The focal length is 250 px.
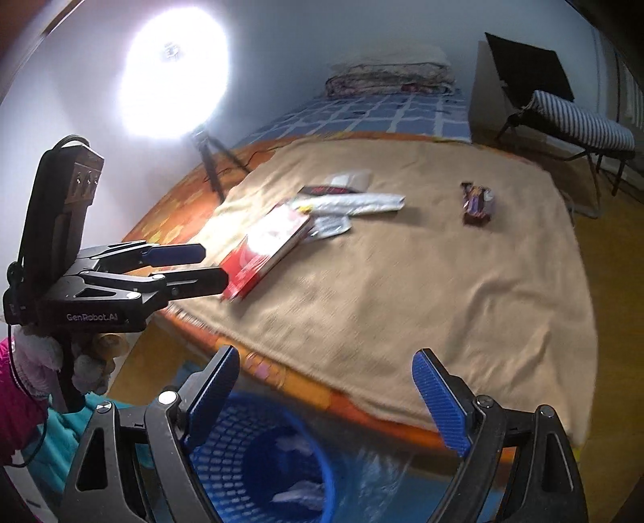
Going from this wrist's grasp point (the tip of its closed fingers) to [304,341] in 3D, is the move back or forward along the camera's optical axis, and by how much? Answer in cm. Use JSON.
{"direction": "forward", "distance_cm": 12.4}

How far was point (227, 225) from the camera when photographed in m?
0.429

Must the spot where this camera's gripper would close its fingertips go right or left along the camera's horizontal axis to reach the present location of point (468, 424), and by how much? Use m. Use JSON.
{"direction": "right", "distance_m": 0.046}

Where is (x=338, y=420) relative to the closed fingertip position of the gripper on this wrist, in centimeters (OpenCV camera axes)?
(1.4, 9.9, 8.2)

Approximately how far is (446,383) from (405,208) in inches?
11.94

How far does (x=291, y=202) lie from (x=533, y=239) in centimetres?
38.9

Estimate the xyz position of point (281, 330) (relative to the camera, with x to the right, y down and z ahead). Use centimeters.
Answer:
(-4.6, 5.7, 26.8)

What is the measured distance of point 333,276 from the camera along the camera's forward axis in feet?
0.953

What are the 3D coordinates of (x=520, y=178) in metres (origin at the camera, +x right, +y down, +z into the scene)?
(0.378, -0.194, 0.332)

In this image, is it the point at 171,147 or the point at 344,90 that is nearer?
the point at 171,147

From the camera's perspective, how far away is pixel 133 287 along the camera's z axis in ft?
0.350

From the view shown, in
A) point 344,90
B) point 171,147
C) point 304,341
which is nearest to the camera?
point 304,341

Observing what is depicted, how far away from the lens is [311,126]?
2.788ft

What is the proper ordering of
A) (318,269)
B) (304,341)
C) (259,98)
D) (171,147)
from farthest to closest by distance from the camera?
(259,98) > (171,147) > (318,269) > (304,341)

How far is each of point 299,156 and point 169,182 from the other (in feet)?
2.033

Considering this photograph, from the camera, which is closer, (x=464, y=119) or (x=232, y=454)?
(x=232, y=454)

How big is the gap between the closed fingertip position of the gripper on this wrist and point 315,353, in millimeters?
120

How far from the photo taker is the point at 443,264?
0.863 ft

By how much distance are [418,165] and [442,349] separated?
1.145ft

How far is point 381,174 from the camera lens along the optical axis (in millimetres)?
407

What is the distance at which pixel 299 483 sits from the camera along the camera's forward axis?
36.2 centimetres

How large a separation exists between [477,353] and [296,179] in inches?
16.80

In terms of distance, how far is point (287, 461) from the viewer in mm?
405

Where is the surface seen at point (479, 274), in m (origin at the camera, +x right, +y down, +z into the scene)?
(0.177, -0.005, 0.241)

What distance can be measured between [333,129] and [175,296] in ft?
2.746

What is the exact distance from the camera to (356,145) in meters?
0.511

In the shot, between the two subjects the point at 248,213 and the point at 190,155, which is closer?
the point at 248,213
